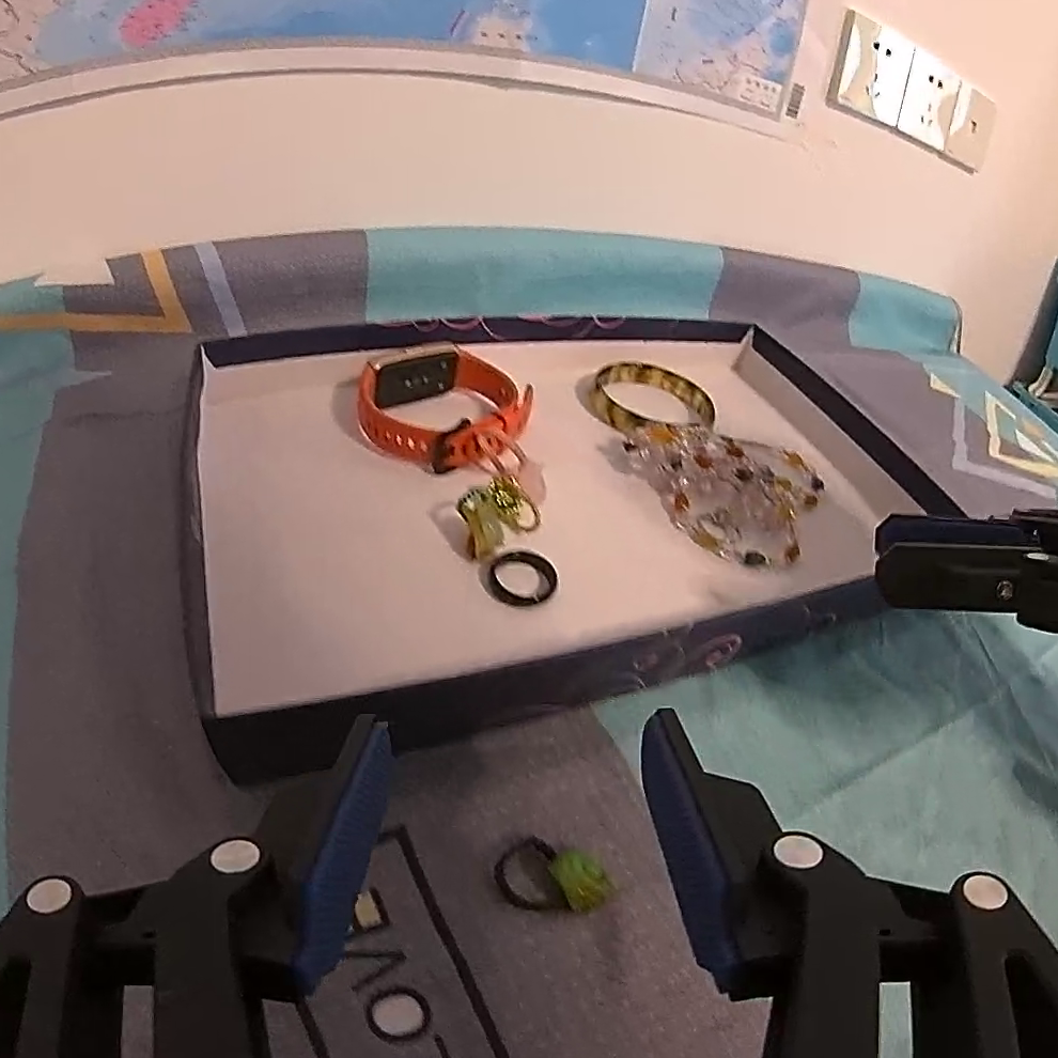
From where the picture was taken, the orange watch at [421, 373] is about 27.0 cm away.
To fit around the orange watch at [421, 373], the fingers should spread 6.9 cm.
